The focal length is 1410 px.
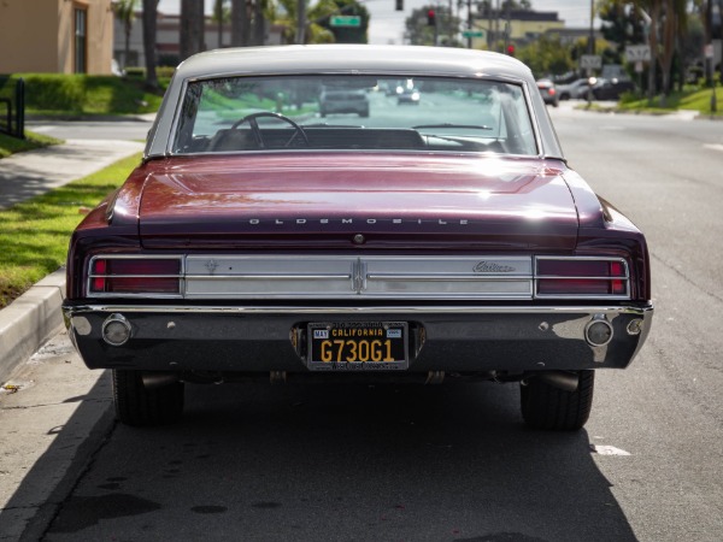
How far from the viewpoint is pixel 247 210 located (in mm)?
5156

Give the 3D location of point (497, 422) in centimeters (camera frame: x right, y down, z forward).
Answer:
(61, 68, 633)

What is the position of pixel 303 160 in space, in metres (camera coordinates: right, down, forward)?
(-0.25, -0.48, 6.11)

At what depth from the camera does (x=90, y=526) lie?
480cm

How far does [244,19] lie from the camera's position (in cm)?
4862

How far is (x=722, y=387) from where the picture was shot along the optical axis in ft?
23.4

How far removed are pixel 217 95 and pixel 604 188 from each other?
40.6 feet

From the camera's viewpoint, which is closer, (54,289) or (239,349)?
(239,349)

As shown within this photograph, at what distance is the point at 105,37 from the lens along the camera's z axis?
5053cm

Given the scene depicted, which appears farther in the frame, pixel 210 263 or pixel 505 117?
pixel 505 117

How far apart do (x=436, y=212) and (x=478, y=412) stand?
5.51 ft

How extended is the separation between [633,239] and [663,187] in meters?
14.0

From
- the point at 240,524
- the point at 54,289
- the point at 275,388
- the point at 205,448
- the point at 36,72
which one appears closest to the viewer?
the point at 240,524

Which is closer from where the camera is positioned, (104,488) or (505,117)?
(104,488)

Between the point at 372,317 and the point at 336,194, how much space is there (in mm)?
529

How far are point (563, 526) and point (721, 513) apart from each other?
24.5 inches

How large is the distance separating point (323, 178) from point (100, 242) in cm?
96

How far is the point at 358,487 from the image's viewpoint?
5.28m

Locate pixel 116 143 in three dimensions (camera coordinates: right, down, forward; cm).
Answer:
(-441, -229, 2545)

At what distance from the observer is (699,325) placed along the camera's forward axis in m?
8.80

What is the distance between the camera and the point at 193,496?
5.16 metres

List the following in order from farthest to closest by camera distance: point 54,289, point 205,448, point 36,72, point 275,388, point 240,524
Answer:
point 36,72, point 54,289, point 275,388, point 205,448, point 240,524

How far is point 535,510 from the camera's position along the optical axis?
197 inches
